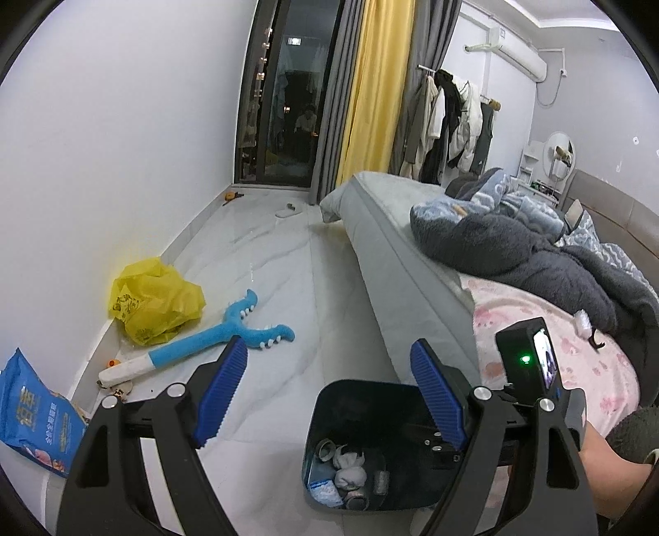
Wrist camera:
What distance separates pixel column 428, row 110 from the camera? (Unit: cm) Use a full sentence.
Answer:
Seen from the camera, pixel column 428, row 110 lies at a depth of 148 centimeters.
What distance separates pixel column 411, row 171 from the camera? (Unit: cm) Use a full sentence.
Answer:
Seen from the camera, pixel column 411, row 171 lies at a depth of 180 centimeters.
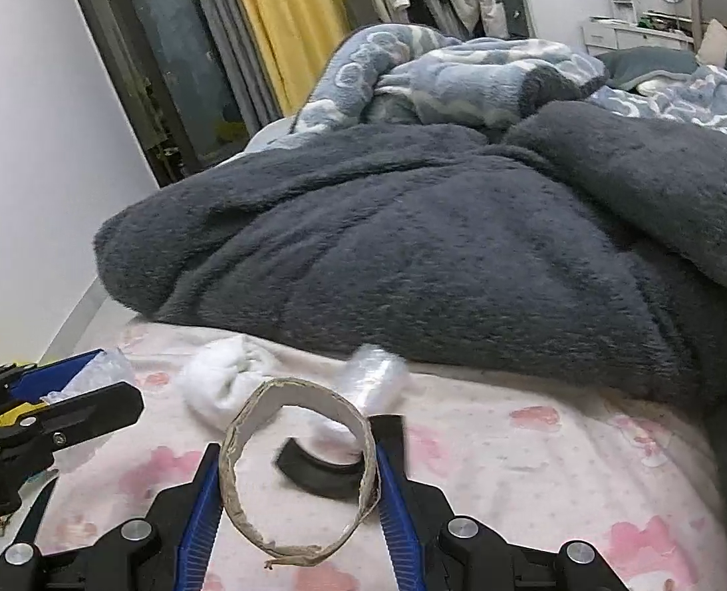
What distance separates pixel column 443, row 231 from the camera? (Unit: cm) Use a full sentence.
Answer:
Seen from the camera, pixel column 443, row 231 lies at a depth of 26 centimeters.
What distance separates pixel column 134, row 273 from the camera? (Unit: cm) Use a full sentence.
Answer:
Seen from the camera, pixel column 134, row 273 lies at a depth of 34 centimeters.
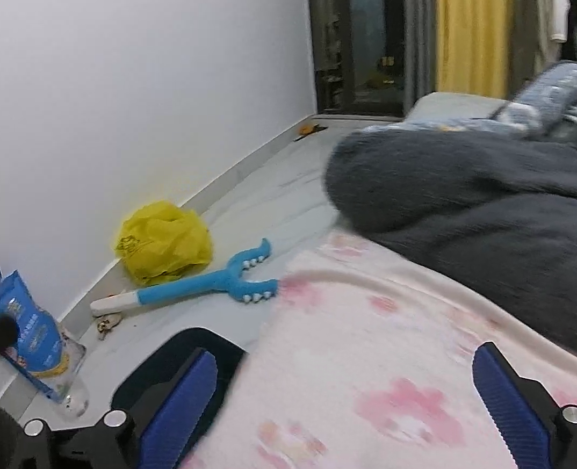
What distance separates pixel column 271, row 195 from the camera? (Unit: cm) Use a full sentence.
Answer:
Seen from the camera, pixel column 271, row 195 lies at a depth of 149 centimeters.
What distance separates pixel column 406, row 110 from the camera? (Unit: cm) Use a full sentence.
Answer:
Seen from the camera, pixel column 406, row 110 lies at a depth of 180 centimeters.
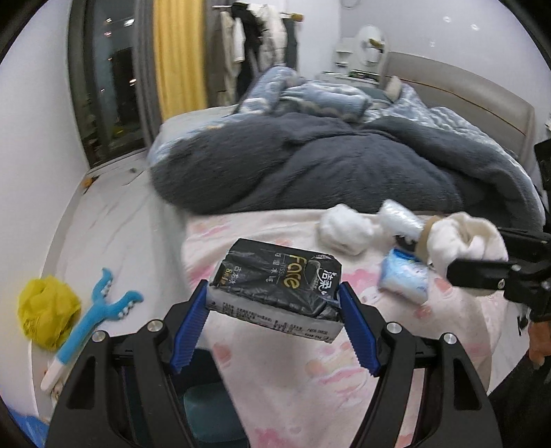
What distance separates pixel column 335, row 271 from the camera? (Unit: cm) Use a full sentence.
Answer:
Seen from the camera, pixel column 335, row 271 lies at a depth of 12 centimeters.
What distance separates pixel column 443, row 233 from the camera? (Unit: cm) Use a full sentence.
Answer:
Seen from the camera, pixel column 443, row 233 lies at a depth of 11 centimeters.
